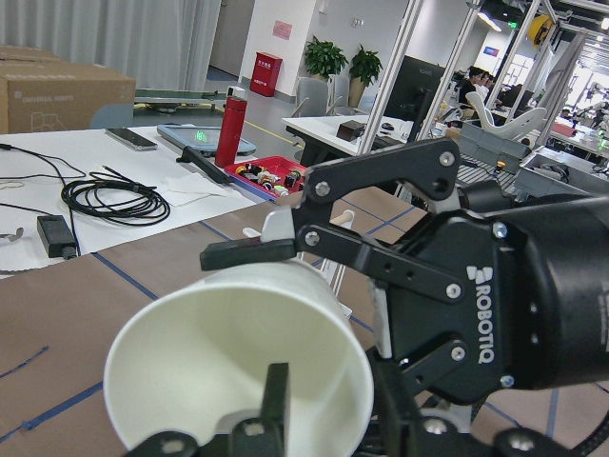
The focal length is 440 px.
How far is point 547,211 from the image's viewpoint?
17.1cm

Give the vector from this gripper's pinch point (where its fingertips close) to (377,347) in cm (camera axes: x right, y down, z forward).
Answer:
(1.7, -0.9, 2.4)

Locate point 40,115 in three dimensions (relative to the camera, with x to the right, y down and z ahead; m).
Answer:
(-1.568, -0.675, 2.591)

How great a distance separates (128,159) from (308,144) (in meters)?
1.128

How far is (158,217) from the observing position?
1.022 metres

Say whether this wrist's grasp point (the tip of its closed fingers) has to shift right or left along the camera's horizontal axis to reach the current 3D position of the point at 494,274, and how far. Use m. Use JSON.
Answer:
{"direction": "right", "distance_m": 0.061}

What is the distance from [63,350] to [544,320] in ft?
1.789

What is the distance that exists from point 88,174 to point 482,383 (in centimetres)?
113.0

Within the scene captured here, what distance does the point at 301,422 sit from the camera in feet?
0.581

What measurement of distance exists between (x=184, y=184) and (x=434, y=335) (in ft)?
3.679

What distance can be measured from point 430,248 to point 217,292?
0.293 ft

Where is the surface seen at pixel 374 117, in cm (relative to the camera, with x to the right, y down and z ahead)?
(20.7, -34.5, 135.1)

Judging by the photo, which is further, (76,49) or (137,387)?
(76,49)

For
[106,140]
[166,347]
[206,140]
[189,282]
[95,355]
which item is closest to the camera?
[166,347]

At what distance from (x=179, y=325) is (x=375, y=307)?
0.263 feet

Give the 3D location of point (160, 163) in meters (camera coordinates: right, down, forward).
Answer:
(-0.432, -0.198, 1.301)

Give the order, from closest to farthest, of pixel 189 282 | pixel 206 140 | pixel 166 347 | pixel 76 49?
pixel 166 347 → pixel 189 282 → pixel 206 140 → pixel 76 49

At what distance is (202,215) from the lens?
3.598 ft

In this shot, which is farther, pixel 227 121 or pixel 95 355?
pixel 227 121

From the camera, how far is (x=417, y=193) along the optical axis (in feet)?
0.573

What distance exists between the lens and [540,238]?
0.531 ft

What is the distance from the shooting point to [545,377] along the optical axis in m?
0.162

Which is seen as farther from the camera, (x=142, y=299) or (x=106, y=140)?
(x=106, y=140)

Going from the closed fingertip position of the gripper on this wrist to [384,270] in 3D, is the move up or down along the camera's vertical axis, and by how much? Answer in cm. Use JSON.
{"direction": "up", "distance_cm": 4.2}

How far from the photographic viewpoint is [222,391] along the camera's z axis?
19.0 cm

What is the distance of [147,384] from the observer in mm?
167

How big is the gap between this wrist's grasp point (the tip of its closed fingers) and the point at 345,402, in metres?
0.011
